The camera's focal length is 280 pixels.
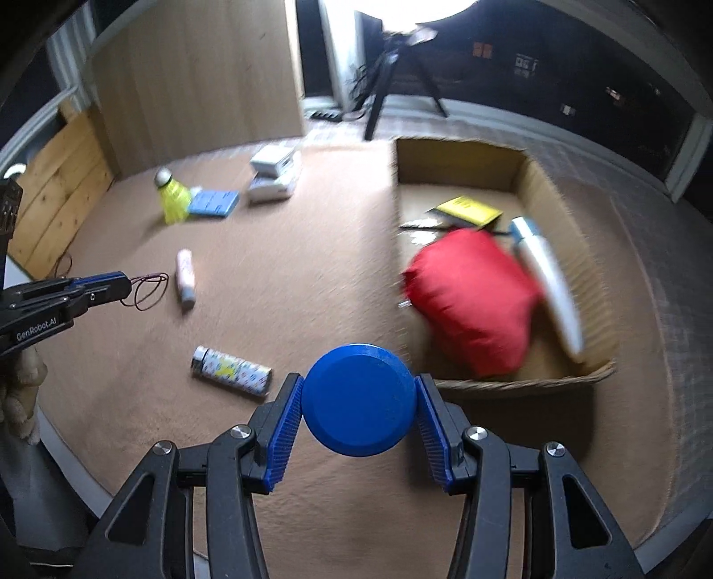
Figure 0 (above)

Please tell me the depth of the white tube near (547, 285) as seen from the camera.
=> approx. 18.1 cm
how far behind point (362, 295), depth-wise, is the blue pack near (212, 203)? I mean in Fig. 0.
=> approx. 7.6 cm
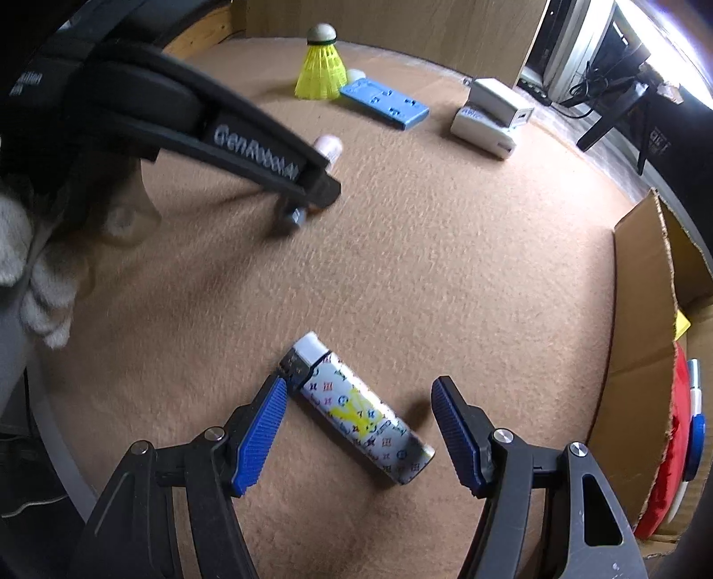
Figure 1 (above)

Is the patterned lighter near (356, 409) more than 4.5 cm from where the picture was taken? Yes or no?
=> yes
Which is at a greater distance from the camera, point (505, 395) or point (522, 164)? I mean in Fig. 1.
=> point (522, 164)
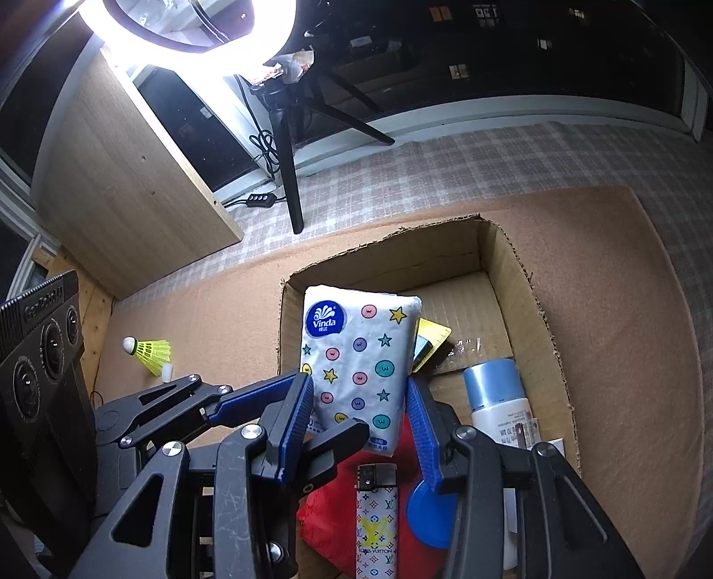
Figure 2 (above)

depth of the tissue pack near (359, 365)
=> approx. 11.5 cm
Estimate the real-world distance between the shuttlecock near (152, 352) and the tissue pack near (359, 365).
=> approx. 38.8 cm
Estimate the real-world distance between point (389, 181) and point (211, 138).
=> approx. 32.4 cm
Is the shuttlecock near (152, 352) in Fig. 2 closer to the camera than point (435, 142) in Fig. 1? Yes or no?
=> no
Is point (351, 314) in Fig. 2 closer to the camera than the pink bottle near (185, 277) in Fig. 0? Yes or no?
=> yes
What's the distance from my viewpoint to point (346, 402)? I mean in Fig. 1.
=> approx. 11.1 cm
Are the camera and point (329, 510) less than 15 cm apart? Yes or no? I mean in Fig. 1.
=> yes
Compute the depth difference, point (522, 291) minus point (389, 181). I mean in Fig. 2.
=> approx. -16.7 cm
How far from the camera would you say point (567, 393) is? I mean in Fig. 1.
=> approx. 12.2 cm
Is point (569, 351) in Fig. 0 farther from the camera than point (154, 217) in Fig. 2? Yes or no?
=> no
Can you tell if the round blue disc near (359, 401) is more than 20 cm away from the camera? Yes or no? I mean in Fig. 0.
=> no
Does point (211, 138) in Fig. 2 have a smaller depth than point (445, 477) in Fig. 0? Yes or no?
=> no
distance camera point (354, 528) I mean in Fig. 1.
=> approx. 10.2 cm
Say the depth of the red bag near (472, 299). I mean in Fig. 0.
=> approx. 15.9 cm
